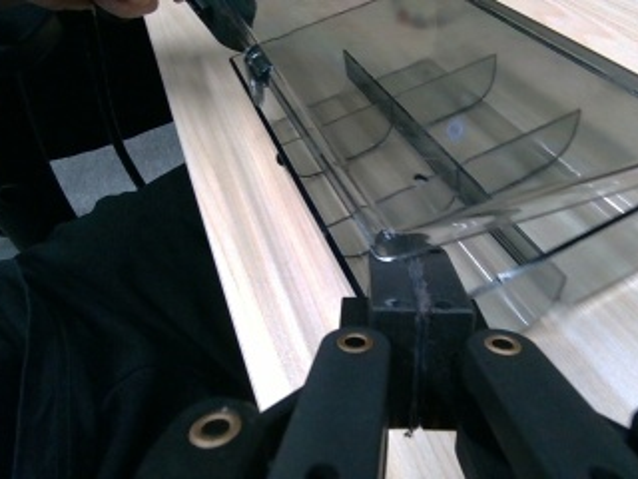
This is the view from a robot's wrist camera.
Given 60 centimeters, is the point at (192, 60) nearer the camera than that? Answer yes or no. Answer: Yes
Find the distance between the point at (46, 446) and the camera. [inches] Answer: 8.8 inches
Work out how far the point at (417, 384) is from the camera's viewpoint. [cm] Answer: 7.4 centimeters
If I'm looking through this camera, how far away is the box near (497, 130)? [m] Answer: 0.210 meters
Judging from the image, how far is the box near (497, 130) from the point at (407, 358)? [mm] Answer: 173 millimeters
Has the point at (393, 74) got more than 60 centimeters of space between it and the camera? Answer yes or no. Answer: No
